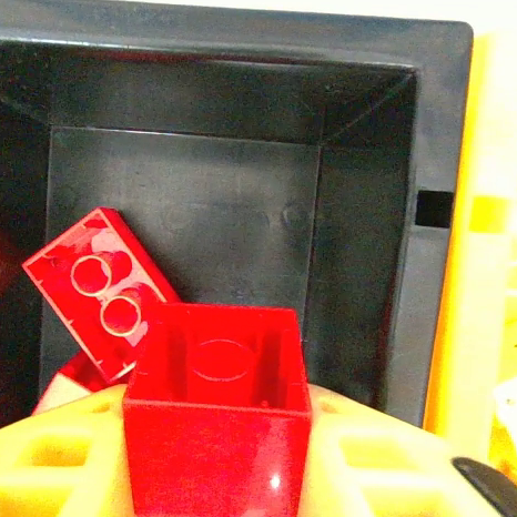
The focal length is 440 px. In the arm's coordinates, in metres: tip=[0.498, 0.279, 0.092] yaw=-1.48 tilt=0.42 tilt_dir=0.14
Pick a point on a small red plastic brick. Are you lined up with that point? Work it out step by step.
Small red plastic brick: pixel (218, 425)
Where the gripper would land: (216, 408)
Gap right in the picture ≈ 0.001 m
Gap up in the picture ≈ 0.007 m (as if seen from straight overhead; perspective puts the point's pixel below the landing spot)
Picture right, in the arm's axes = (cos(yaw), sin(yaw)) = (cos(-1.48), sin(-1.48)) = (0.091, -0.996)
Picture up, in the arm's axes = (-sin(yaw), cos(yaw)) = (0.996, 0.091)
Move = gap right · picture right + gap up · picture up = 0.001 · (0.091, -0.996) + 0.007 · (0.996, 0.091) = (0.007, 0.000) m
Goal = tip + move = (0.498, 0.279) + (0.007, 0.000) = (0.505, 0.279) m
Distance to move = √(0.007² + 0.000²) = 0.007 m
Lined up (within 0.02 m)? 0.007 < 0.02, so yes
